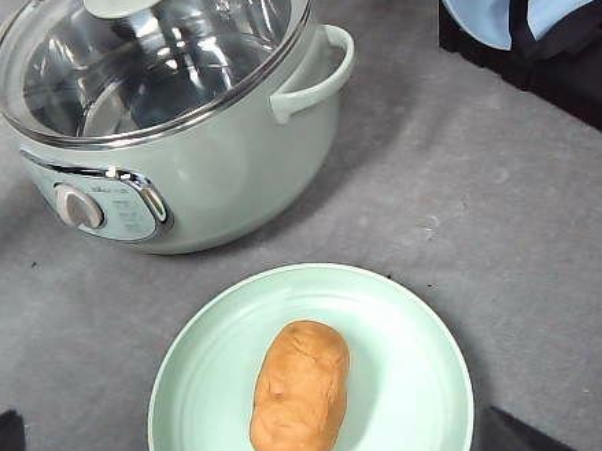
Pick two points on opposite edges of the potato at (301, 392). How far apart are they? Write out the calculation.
Physical size ≈ 5.3 cm
Endpoints: (255, 386), (346, 398)
Size in the image = √((346 − 255)² + (398 − 386)²) = 92 px
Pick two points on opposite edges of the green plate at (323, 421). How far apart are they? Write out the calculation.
Physical size ≈ 19.5 cm
Endpoints: (148, 421), (472, 421)
Size in the image = 472 − 148 = 324 px
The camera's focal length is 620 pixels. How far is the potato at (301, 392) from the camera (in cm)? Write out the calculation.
Depth = focal length × physical size / size in the image = 620 × 5.3 / 92 = 35.7 cm
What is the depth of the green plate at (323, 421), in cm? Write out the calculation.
Depth = focal length × physical size / size in the image = 620 × 19.5 / 324 = 37.3 cm
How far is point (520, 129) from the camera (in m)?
0.480
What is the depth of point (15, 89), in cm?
45.1
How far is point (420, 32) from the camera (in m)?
0.568
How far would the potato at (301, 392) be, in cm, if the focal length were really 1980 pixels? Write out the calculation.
Depth = focal length × physical size / size in the image = 1980 × 5.3 / 92 = 114.1 cm
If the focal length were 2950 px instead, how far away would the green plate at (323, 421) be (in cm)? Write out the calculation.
Depth = focal length × physical size / size in the image = 2950 × 19.5 / 324 = 177.5 cm
